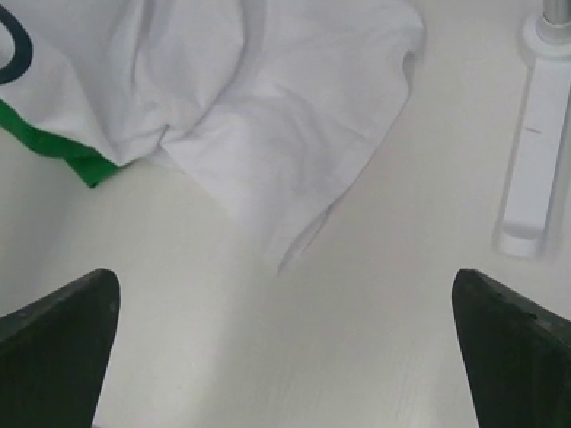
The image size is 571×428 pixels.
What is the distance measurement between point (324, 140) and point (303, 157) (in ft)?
0.079

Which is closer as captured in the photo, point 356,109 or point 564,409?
point 564,409

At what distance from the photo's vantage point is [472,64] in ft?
1.585

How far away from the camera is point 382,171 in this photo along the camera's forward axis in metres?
0.482

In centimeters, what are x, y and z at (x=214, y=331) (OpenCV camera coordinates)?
(-6.0, 10.0, 49.2)

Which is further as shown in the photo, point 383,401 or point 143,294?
point 143,294

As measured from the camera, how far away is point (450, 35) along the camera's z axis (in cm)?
49.9

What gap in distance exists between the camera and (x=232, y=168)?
538mm

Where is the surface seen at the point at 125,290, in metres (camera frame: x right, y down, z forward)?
(-0.149, 0.071, 0.538)

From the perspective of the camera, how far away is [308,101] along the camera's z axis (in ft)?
1.743

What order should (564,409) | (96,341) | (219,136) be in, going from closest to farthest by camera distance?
(564,409), (96,341), (219,136)

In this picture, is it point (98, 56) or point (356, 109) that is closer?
point (356, 109)

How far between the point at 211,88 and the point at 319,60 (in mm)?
114

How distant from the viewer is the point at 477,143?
46.0 centimetres

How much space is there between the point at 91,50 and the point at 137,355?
11.70 inches

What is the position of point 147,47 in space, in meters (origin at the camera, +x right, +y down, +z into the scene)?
(-0.139, -0.169, 0.575)

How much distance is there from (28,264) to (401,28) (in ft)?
1.443

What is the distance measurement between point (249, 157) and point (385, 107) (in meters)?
0.133

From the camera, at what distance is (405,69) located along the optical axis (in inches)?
19.89

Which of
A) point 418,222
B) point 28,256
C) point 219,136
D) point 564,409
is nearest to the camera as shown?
point 564,409

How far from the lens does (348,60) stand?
529mm

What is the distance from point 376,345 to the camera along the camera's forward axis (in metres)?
0.439

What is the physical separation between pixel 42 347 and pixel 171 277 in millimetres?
425
